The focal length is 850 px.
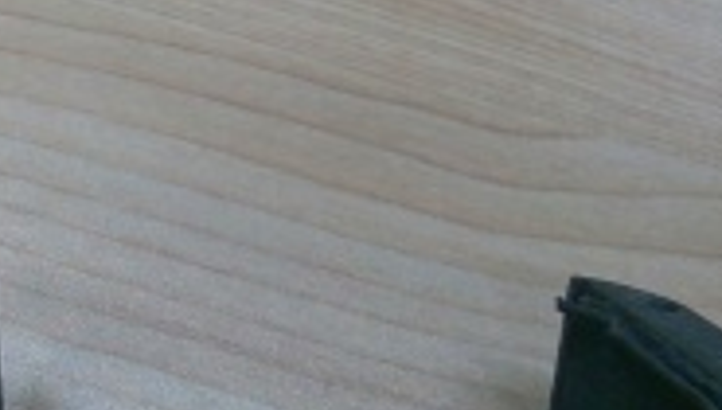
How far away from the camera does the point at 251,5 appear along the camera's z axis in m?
0.14

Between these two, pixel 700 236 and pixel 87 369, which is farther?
pixel 700 236

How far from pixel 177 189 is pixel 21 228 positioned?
0.02m

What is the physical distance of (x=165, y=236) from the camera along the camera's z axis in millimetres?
117

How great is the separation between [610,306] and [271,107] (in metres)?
0.07

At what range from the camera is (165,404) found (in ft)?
0.34

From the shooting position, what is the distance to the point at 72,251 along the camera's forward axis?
11.3cm

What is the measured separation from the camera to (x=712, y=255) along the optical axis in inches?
5.05

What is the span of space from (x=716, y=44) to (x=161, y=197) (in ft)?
0.31

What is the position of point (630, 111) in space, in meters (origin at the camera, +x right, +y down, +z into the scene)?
(0.040, -0.014, 0.142)

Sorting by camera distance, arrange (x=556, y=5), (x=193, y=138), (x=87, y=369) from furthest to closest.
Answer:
(x=556, y=5) > (x=193, y=138) > (x=87, y=369)

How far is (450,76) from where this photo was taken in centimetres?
14.1

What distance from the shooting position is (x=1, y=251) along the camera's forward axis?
0.365ft

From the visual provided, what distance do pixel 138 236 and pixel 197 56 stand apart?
35 mm

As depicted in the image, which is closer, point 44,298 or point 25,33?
point 44,298

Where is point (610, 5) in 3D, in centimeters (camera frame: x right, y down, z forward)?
(4.0, -3.3, 15.5)

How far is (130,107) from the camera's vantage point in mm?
128

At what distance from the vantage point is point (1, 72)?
0.422 feet

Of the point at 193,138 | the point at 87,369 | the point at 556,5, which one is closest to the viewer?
the point at 87,369

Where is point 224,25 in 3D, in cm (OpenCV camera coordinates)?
(-2.3, -3.0, 14.1)

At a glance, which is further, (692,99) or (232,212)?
(692,99)

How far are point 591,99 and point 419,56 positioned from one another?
0.089ft
